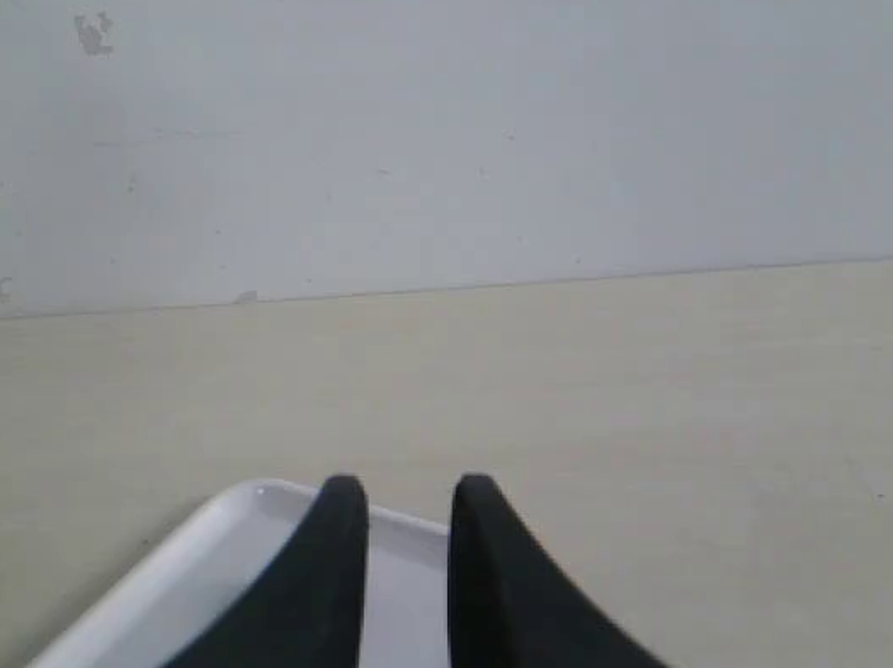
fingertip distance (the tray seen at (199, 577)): 13.7 inches
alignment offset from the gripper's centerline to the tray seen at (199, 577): left 4.3 inches, then down 8.2 inches
